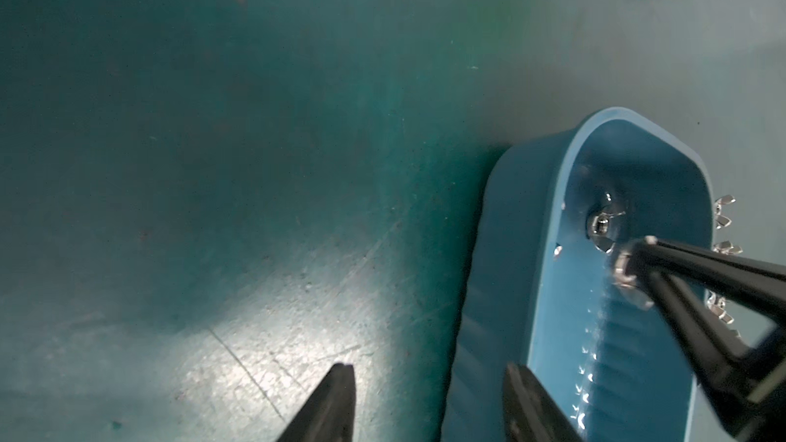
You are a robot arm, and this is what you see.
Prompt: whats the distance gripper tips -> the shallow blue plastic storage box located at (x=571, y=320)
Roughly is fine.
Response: 7 inches

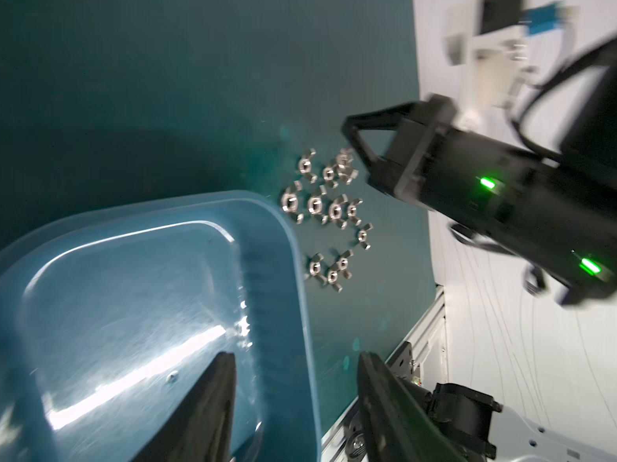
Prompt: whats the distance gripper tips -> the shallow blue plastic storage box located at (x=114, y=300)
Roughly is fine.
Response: 5 inches

